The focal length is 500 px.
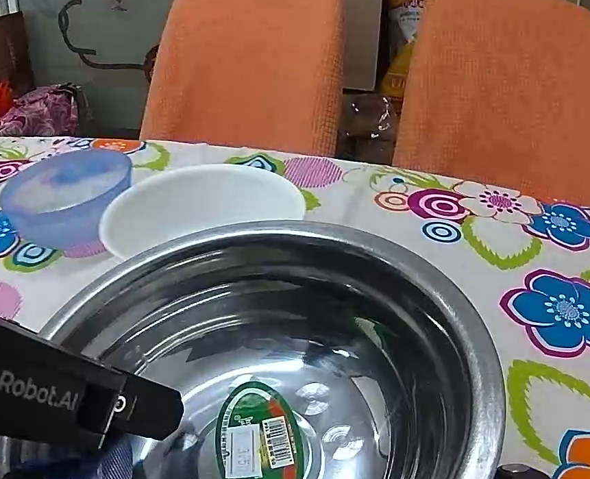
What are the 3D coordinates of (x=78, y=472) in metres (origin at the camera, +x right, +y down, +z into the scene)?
(-0.048, 0.050, 0.097)

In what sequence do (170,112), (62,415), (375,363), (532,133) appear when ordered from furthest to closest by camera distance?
(170,112), (532,133), (375,363), (62,415)

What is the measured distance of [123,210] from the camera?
30.0 cm

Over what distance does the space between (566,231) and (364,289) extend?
29.1cm

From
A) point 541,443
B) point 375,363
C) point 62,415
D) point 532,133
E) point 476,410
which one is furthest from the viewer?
point 532,133

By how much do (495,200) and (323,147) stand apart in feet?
1.510

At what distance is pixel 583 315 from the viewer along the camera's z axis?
0.927ft

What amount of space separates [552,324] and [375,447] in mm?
193

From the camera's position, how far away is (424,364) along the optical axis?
0.133 m

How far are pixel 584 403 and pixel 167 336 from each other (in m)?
0.210

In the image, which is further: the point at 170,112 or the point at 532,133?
the point at 170,112

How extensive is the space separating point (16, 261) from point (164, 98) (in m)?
0.649

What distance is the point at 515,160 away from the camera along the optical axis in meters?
0.785

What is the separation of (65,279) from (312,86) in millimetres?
590

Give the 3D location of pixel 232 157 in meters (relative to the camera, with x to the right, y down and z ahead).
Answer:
(-0.055, -0.074, 0.456)

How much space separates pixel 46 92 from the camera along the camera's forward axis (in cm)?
150.2

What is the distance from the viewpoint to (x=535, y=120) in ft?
2.497

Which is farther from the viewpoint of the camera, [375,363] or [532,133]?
[532,133]

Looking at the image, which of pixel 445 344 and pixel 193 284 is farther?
pixel 193 284

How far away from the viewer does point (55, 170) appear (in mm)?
371

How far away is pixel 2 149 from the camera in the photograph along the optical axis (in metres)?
0.516

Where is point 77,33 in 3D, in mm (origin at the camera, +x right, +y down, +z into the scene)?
(-715, -719, 1520)

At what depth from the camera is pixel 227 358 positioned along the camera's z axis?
16.5 cm
